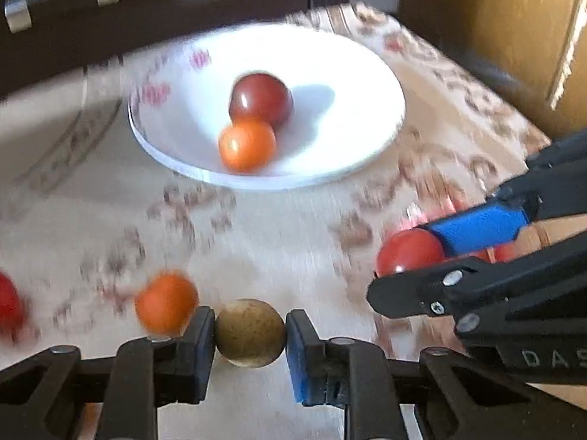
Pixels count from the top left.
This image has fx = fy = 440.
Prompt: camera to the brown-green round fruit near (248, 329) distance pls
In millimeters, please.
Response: 143 millimeters

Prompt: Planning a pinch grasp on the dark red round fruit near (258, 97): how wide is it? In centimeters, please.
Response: 4.0 centimeters

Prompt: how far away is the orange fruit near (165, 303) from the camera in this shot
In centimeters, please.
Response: 19.6 centimeters

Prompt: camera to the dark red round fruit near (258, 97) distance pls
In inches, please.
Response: 10.7 inches

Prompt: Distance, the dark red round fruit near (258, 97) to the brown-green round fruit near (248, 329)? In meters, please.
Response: 0.170 meters

